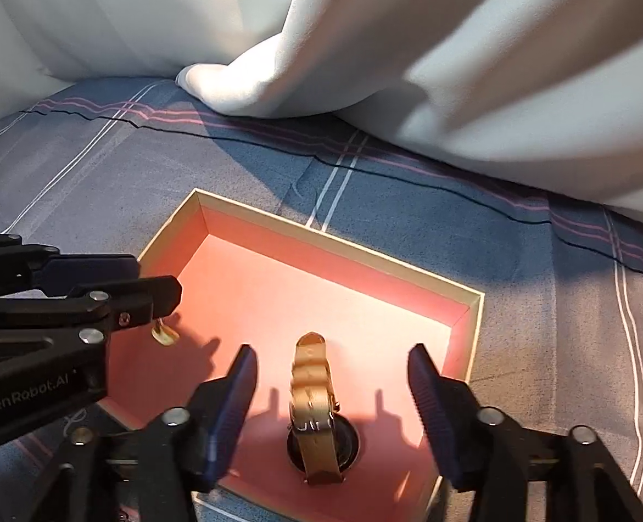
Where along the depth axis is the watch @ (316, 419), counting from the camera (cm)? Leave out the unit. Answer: 13
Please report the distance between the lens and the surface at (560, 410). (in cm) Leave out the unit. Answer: 17
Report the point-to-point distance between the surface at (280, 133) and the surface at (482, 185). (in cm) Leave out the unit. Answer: 21
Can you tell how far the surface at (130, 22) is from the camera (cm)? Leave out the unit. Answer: 28
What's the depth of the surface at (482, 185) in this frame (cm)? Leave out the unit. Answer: 29
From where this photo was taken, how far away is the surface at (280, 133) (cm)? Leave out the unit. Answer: 33
